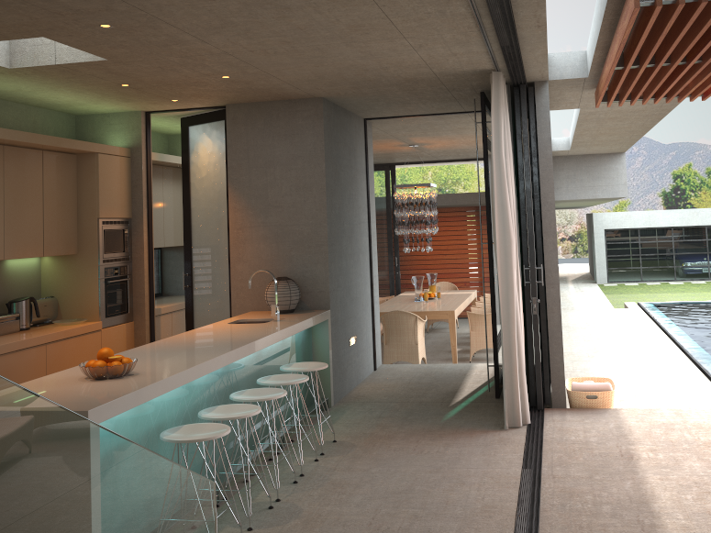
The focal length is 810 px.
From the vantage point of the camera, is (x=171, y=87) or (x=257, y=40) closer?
(x=257, y=40)

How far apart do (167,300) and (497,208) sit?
4.71m

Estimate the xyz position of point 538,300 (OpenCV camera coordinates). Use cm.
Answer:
(163, 30, 726)

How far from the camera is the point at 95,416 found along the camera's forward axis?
3943 millimetres

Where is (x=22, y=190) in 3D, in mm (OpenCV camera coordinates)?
(-2826, -653, 6984)

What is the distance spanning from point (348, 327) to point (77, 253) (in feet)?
9.00

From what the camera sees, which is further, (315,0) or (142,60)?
(142,60)

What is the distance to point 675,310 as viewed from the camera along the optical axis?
16.6m

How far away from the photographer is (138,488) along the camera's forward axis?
164 cm

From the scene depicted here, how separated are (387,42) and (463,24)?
656 mm

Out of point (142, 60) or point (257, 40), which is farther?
point (142, 60)

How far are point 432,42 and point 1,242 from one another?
12.7ft

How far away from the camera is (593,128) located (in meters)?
11.6

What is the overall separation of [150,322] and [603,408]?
14.6 ft

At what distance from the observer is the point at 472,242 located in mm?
20175

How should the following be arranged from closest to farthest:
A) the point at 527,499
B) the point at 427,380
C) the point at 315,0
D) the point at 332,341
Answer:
1. the point at 315,0
2. the point at 527,499
3. the point at 332,341
4. the point at 427,380

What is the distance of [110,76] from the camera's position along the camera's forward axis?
6.38m

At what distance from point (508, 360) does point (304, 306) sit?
2158 millimetres

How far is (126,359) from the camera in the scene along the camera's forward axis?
4.76 m

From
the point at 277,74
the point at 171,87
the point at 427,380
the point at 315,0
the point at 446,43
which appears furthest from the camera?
the point at 427,380

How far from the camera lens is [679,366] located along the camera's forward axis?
10642 millimetres

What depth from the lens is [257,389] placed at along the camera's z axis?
563 centimetres

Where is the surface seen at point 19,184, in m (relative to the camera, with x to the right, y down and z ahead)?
(-2.84, -0.70, 6.95)
